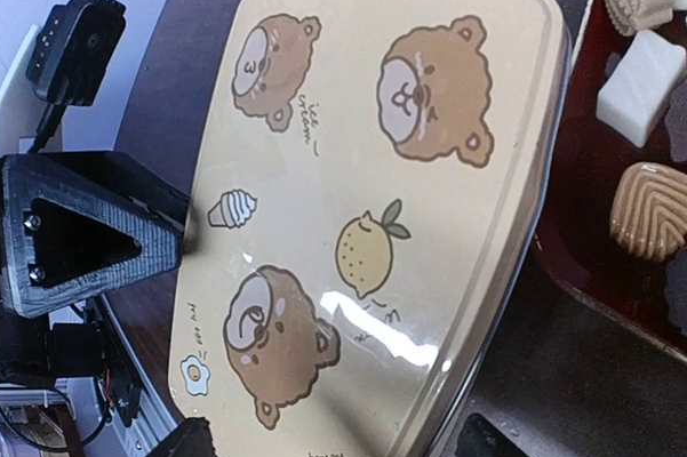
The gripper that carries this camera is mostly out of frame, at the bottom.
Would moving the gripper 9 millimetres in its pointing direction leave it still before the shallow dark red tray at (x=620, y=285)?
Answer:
Yes.
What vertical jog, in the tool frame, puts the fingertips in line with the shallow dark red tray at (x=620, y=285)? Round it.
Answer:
3 centimetres up.
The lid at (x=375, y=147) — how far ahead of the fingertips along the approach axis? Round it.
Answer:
4 centimetres.
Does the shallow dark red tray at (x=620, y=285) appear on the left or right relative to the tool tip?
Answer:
Right.
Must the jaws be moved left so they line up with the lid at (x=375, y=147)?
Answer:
No.
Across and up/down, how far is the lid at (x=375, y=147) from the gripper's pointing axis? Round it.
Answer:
1 centimetre right / 7 centimetres up.
